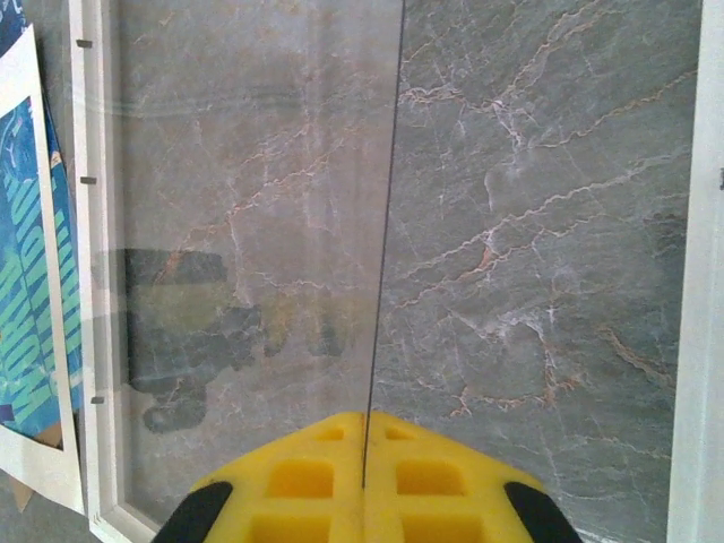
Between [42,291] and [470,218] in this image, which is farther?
[42,291]

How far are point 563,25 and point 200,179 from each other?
0.622 feet

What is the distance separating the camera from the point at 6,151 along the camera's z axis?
411 mm

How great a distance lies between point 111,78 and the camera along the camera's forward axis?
278 millimetres

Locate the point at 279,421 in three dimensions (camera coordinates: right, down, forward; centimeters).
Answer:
(-4.3, 7.6, 21.8)

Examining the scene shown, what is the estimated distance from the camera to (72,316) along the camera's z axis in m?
0.35

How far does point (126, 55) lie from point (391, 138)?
0.710 feet

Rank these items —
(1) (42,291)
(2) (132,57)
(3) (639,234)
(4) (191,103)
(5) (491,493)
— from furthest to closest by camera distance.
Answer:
(1) (42,291), (2) (132,57), (4) (191,103), (3) (639,234), (5) (491,493)

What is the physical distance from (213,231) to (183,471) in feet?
0.50

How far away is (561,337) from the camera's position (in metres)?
0.14

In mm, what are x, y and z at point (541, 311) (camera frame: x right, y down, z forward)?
(57, 14, 144)

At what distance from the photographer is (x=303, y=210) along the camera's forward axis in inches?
7.93

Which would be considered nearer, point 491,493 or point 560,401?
point 491,493

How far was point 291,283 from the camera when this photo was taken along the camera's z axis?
0.683ft

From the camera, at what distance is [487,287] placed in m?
0.15

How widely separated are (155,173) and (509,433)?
24.4 cm

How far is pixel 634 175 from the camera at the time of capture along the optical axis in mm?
127

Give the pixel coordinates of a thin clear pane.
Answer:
[259,226]
